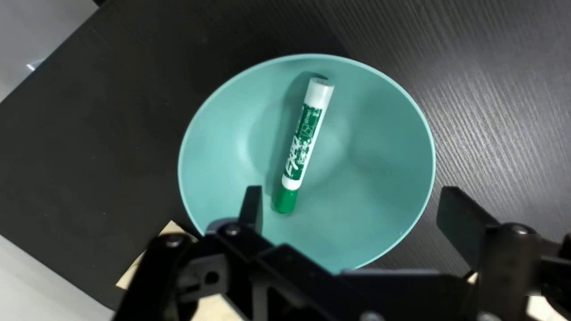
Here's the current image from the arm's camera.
How much greater is the camera distance to the green marker at x=306, y=138 than to the spot at x=445, y=207? Round it. -> 9 centimetres
What's the camera depth reading for the blue bowl at x=379, y=143? Round it. -> 26 centimetres
Who's closer to the camera, the spot at x=299, y=106 or the spot at x=103, y=224? -> the spot at x=299, y=106
Is the spot at x=26, y=295 farther from the camera than the spot at x=223, y=258, or is it the other way around? -> the spot at x=26, y=295
Find the depth of the spot at x=303, y=293. Round it. -> 8 centimetres
how far away is the spot at x=341, y=228 from the camera in this shot
Round it. -> 27 centimetres
